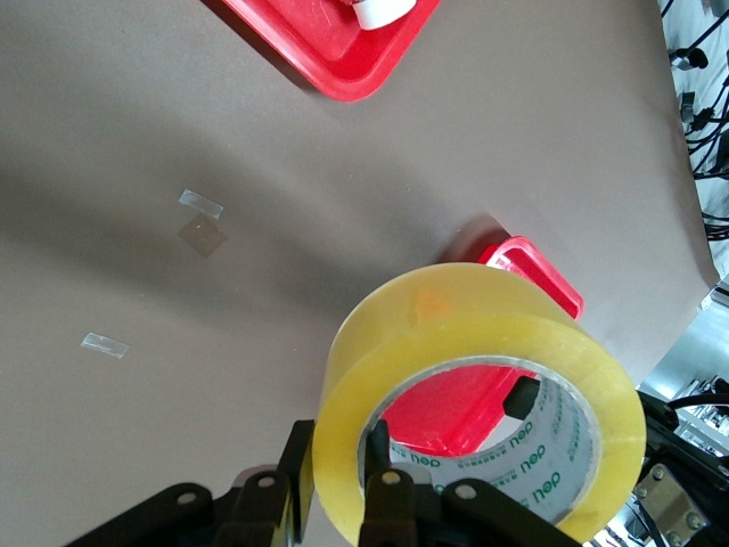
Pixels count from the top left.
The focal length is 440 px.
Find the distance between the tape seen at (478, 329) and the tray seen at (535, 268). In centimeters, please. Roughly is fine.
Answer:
45
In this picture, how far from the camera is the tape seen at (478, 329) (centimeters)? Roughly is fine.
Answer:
13
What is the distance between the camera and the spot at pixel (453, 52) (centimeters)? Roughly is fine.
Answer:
37
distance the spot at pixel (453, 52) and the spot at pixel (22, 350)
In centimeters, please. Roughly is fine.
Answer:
40
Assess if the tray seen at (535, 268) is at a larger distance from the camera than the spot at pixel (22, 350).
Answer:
yes
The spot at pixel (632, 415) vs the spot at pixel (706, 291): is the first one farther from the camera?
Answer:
no
